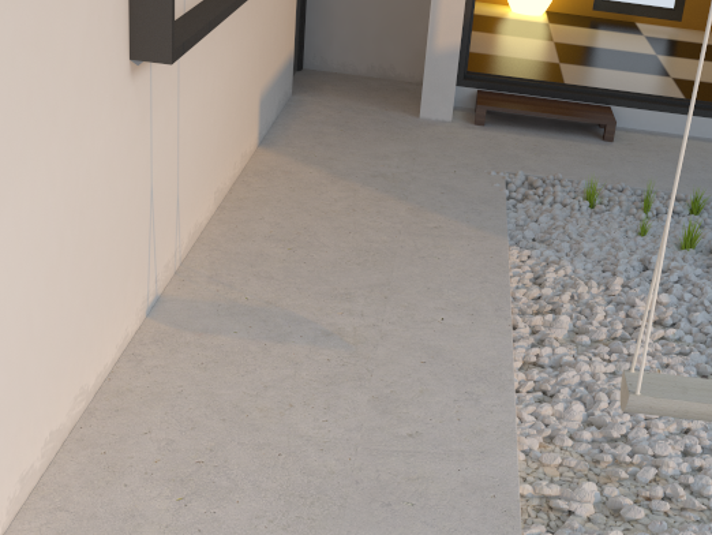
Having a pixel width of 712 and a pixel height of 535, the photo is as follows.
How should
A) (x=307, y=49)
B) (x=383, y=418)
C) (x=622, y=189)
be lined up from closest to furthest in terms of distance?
(x=383, y=418) → (x=622, y=189) → (x=307, y=49)

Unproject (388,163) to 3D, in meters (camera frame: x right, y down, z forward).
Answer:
(0.14, -0.45, 5.37)

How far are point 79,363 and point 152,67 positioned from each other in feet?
2.98

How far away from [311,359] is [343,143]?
2327 millimetres

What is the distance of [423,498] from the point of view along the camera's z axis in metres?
2.74

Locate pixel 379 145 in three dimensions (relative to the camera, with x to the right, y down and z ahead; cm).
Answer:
(11, -55, 563)

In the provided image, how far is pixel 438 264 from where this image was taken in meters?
4.24

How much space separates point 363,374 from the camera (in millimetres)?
3346

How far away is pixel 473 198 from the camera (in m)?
5.00

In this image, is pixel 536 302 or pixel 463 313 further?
pixel 536 302

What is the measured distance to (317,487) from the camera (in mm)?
2756

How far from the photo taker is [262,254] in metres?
4.17

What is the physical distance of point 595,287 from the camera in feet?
13.8

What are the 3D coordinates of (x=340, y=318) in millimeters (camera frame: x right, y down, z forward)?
(-47, 156, 3705)

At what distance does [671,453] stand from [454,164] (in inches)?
101

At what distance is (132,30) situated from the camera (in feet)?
10.4

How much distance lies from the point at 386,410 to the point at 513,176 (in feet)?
7.94

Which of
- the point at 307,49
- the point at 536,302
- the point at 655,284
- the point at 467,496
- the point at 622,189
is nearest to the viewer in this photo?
the point at 655,284

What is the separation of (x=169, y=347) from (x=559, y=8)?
6331 mm

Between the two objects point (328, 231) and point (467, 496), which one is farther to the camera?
point (328, 231)

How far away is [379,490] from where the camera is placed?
2.76m

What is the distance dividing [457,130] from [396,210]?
4.60 ft
